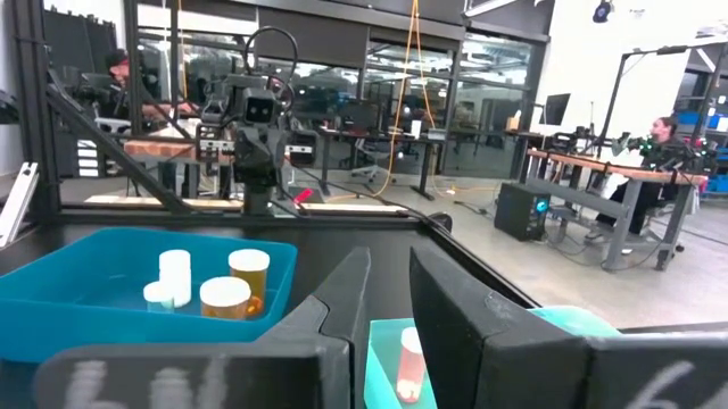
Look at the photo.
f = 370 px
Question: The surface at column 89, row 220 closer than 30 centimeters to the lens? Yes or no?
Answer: No

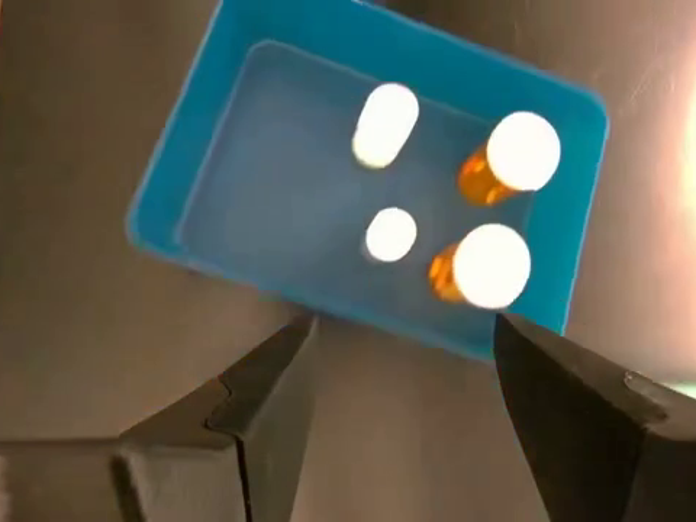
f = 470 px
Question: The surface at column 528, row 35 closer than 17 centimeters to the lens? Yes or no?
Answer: No

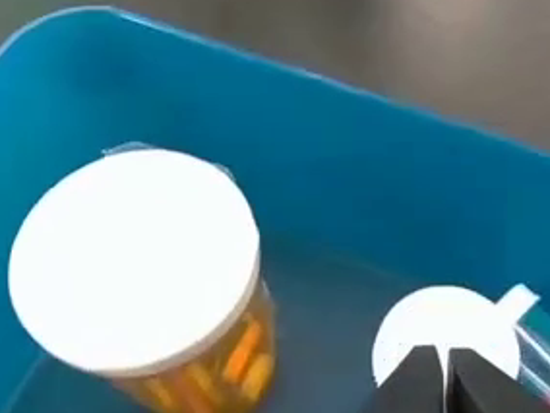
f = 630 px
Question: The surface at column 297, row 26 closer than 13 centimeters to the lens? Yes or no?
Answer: No

